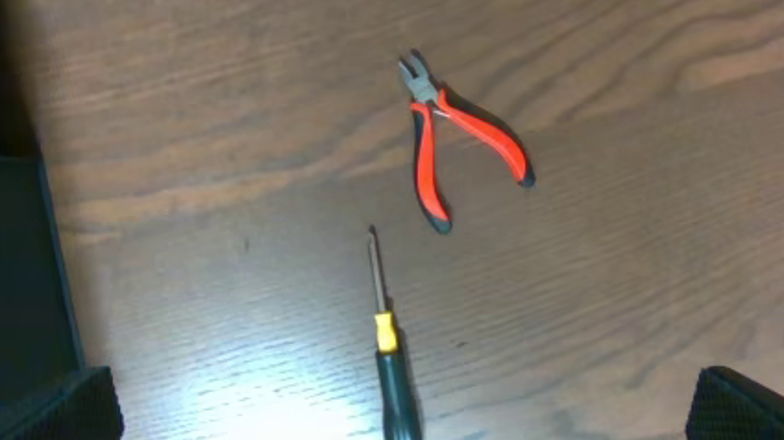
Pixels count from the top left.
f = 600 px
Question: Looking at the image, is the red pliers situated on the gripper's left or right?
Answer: Right

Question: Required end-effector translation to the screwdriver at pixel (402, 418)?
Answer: Right by 0.000 m, down by 0.206 m, forward by 0.208 m

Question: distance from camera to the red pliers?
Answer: 0.365 m

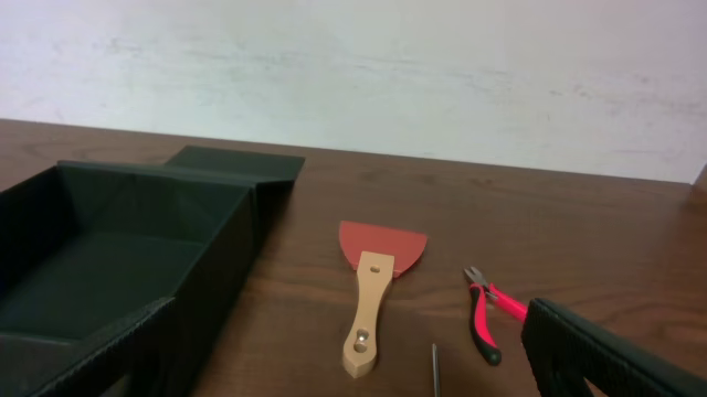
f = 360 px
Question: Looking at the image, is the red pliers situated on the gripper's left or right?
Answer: Right

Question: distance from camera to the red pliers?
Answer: 0.337 m

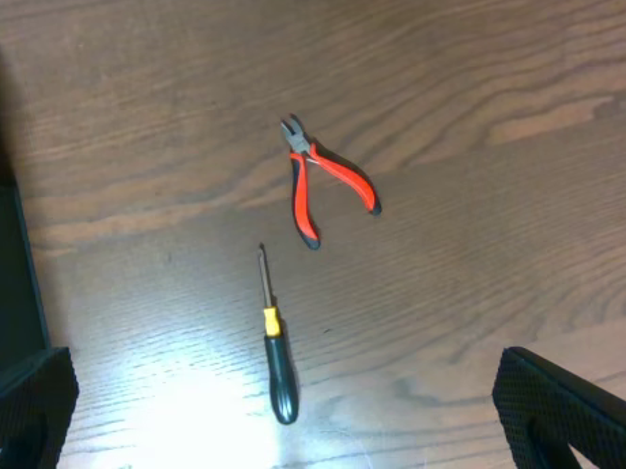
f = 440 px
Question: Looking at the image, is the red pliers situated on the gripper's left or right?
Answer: Right

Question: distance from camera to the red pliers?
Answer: 0.365 m

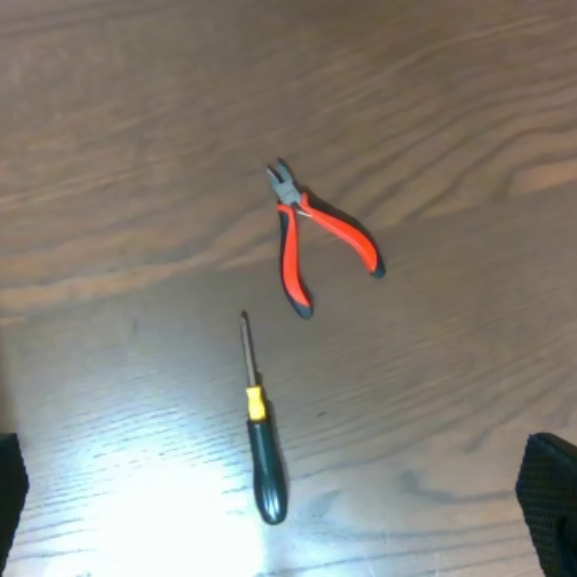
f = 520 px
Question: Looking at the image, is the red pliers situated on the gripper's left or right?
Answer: Right

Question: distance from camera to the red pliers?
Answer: 0.365 m

